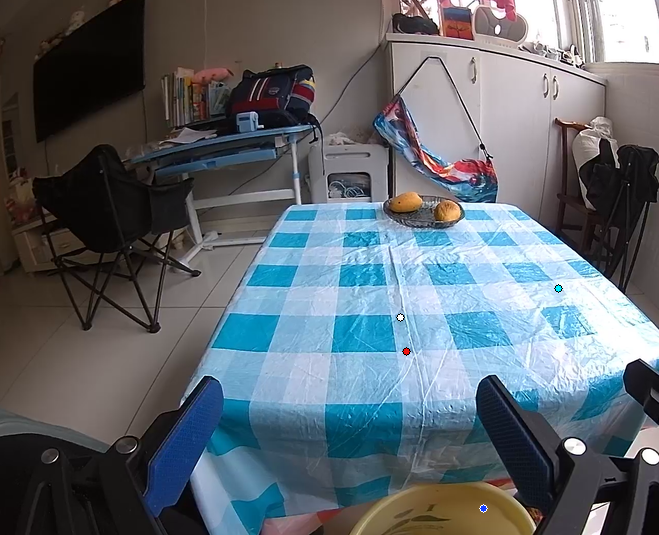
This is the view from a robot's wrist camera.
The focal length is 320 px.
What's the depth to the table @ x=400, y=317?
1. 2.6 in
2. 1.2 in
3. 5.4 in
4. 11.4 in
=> 4
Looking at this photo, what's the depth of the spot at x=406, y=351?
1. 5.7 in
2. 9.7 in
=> 2
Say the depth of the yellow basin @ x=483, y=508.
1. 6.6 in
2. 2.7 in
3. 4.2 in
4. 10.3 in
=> 4
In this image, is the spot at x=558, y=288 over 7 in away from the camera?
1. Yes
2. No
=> 1
